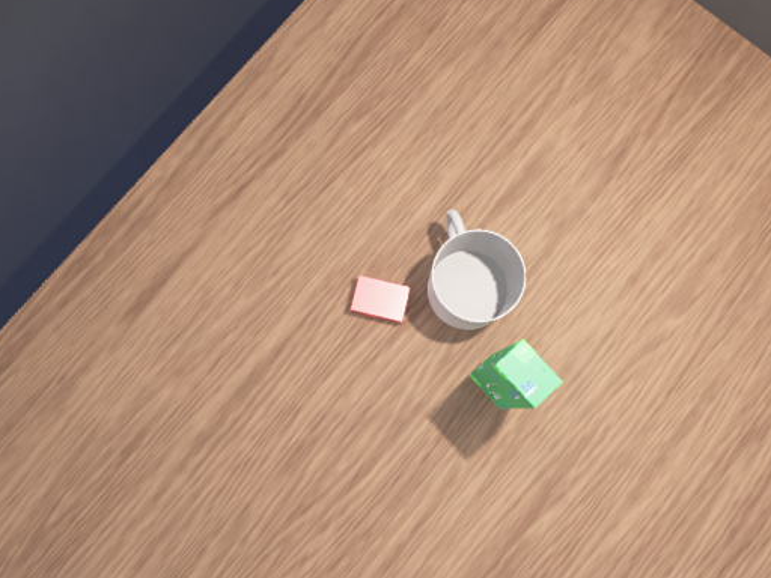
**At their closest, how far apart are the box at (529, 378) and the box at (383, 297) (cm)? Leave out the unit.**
9.1

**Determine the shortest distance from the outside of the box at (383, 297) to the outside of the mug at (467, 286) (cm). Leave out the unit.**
1.9

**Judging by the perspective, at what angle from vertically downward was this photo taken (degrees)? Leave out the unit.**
11

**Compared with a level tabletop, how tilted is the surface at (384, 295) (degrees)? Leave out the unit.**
0

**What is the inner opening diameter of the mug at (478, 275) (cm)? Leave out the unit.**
9.0

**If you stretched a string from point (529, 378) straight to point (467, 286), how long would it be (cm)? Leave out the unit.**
18.5

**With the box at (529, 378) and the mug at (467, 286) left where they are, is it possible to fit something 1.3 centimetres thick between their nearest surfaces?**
yep

